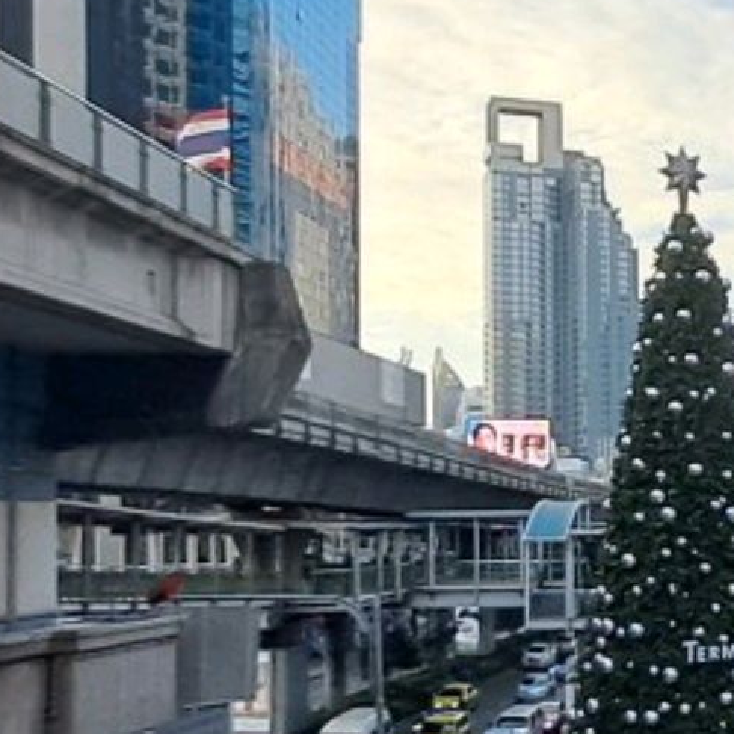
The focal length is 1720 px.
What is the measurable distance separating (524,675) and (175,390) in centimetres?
5023

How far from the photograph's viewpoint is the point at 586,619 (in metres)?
17.1

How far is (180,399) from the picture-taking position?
19.5 metres

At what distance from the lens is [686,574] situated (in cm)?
1611

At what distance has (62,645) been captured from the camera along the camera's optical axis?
48.0 feet

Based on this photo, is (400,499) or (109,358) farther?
(400,499)

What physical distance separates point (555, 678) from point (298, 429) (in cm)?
2974

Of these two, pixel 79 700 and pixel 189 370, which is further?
pixel 189 370

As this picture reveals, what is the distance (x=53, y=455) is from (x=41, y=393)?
913mm

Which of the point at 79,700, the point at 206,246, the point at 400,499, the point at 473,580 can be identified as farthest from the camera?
the point at 473,580

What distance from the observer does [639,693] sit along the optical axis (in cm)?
1608

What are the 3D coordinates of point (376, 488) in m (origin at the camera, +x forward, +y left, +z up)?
(40.96, -0.23, -2.90)

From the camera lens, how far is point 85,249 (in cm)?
1590

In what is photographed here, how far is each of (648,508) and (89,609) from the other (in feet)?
42.9

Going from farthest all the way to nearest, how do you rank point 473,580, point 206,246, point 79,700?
1. point 473,580
2. point 206,246
3. point 79,700

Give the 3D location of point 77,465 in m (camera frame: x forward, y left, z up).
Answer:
(22.67, 3.83, -1.31)

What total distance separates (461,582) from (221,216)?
35122 millimetres

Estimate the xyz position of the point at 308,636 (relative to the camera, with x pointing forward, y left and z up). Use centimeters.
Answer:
(5219, 177, -820)

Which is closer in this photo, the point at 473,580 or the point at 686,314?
the point at 686,314

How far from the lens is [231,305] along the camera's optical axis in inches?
747

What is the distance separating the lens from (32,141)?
14.2 m

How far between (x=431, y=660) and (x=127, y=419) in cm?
5520

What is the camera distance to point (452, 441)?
46.5 m
